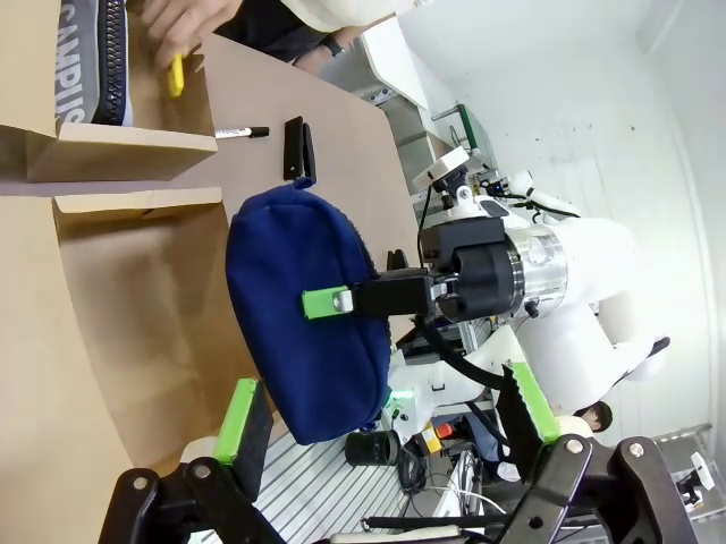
Question: Would you say the spot at pixel (x=261, y=147) or the spot at pixel (x=606, y=258) is farther from the camera?
Answer: The spot at pixel (x=261, y=147).

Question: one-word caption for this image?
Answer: Robotics

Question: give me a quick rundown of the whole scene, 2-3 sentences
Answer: A white robot arm's gripper is holding a navy blue zip pouch near an open, empty cardboard box on a table. Another cardboard box holds a grey pouch with white lettering, and a person's hand is reaching into it with something yellow. A marker and a black stapler-like item lie on the table, with lab equipment and cables in the background.

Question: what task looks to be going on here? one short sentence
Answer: Robot arms appear to be packing pouches and stationery into cardboard boxes.

